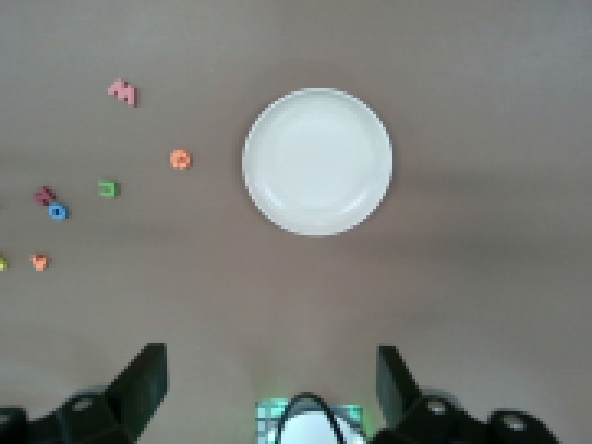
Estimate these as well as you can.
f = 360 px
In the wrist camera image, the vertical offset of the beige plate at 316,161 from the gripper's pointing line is 4 inches up.
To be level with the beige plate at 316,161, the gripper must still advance 14 inches.
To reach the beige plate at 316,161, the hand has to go right.
